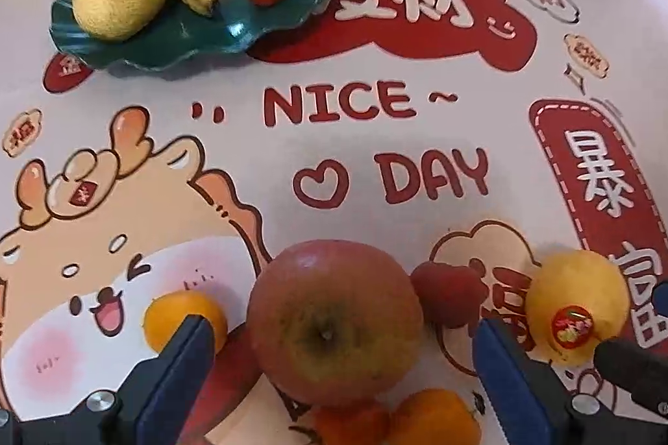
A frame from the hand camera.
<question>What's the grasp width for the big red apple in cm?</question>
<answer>About 6.2 cm</answer>
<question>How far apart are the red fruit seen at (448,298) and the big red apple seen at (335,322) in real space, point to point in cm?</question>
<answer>About 5.8 cm</answer>
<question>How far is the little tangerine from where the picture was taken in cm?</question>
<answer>About 14.1 cm</answer>
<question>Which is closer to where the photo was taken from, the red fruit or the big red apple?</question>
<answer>The big red apple</answer>
